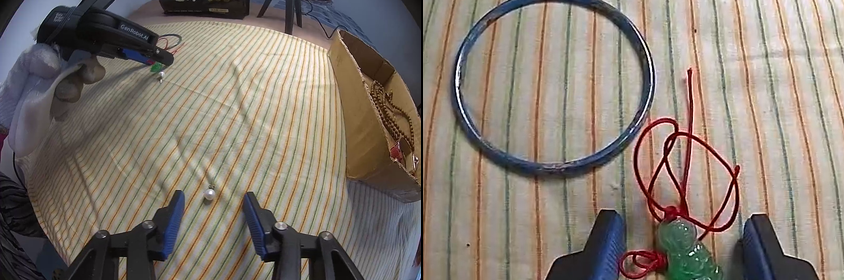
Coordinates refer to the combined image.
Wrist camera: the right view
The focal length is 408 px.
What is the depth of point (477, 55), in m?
0.13
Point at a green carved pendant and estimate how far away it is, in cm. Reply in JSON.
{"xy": [694, 269], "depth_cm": 11.8}
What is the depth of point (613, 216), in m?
0.11
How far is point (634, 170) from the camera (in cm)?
12.8
